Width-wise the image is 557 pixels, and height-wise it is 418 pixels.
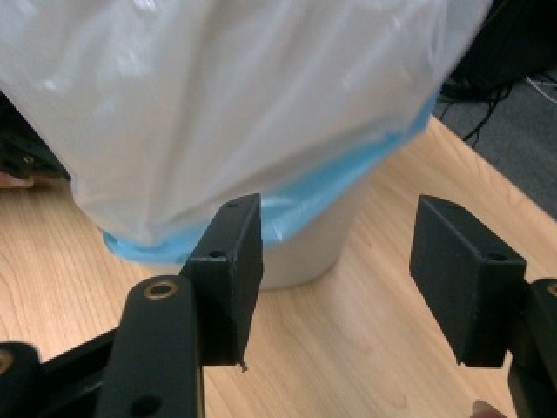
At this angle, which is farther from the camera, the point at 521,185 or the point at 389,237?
the point at 521,185

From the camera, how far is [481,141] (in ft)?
4.51

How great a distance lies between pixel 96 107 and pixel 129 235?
0.11 metres

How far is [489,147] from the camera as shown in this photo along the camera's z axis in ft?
4.46

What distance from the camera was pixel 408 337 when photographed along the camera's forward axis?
28.7 centimetres

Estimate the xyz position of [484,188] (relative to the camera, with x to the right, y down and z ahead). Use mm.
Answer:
(219, -21, 389)

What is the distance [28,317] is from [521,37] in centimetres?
182.6

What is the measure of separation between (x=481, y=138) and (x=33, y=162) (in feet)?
4.83

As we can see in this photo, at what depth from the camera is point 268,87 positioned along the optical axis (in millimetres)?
143

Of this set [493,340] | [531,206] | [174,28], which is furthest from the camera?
[531,206]

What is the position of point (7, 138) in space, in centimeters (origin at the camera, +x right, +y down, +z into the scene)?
(-19.2, -5.0, 27.8)

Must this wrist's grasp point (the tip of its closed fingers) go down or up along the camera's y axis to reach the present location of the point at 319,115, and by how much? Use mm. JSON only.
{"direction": "up", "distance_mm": 44}

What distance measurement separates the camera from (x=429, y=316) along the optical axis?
0.980 ft

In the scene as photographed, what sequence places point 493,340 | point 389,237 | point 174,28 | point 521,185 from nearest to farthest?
point 493,340, point 174,28, point 389,237, point 521,185

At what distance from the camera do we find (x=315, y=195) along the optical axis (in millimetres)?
186

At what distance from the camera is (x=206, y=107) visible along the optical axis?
0.15 m

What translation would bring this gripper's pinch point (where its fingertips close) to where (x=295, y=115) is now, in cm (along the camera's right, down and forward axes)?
(-0.9, -4.4, 3.9)

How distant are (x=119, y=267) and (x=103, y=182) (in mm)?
145

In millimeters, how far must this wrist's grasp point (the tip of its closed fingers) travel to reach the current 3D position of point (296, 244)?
145

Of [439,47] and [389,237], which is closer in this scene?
[439,47]

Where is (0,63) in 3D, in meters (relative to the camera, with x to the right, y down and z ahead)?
(-0.098, -0.052, 0.139)

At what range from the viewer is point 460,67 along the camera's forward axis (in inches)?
59.96

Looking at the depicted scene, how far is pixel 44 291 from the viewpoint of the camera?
0.969 ft

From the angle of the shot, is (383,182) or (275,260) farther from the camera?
(383,182)

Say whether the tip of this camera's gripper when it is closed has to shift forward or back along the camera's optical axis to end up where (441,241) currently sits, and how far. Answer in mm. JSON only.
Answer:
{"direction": "back", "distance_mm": 26}

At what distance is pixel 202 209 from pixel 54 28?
97mm

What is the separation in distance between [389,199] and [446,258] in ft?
0.98
